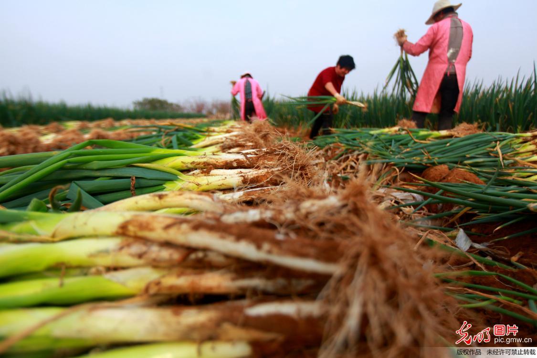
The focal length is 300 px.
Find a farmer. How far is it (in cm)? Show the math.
Position in the image: (329, 88)
Edge pixels: (312, 138), (342, 56)
Size in pixels = sqrt((342 - 312)**2 + (138 - 56)**2) = 87 px
Actual size ~ 129.2 cm
Distance from the camera = focal length * actual size / size in pixels = 300 * 129.2 / 87 = 445.5 cm
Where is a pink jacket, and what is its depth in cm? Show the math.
Position in the image: (439, 63)
Edge pixels: (426, 112), (450, 17)
Size in pixels = sqrt((450 - 426)**2 + (112 - 17)**2) = 98 px
Actual size ~ 128.0 cm
Distance from the camera = focal length * actual size / size in pixels = 300 * 128.0 / 98 = 391.8 cm
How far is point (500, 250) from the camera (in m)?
2.02
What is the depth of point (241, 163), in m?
2.16
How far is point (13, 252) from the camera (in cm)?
123.8
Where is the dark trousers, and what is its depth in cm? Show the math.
Position in the image: (445, 105)
Edge pixels: (422, 128), (456, 75)
Size in pixels = sqrt((456 - 422)**2 + (128 - 75)**2) = 63 px
Actual size ~ 84.4 cm
Distance from the camera = focal length * actual size / size in pixels = 300 * 84.4 / 63 = 401.9 cm
